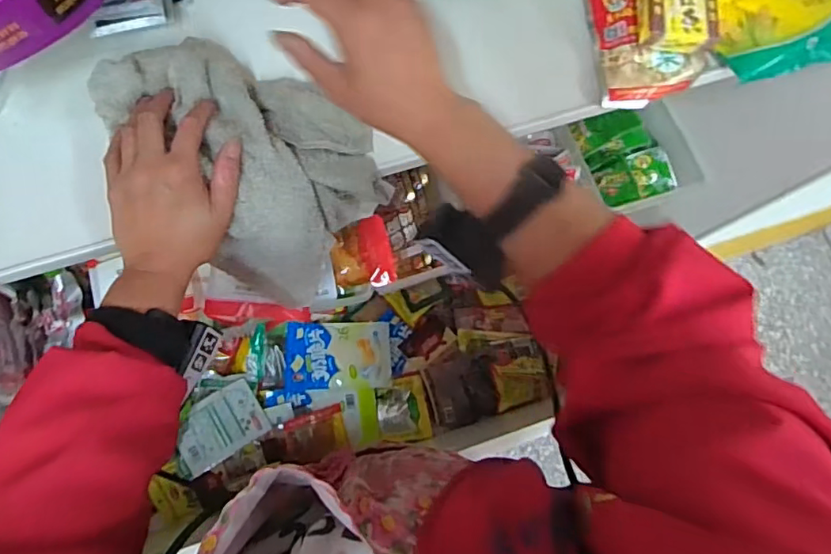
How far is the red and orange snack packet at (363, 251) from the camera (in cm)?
66.4
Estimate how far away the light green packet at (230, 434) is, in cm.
117.8
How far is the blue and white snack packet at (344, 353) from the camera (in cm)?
126.4
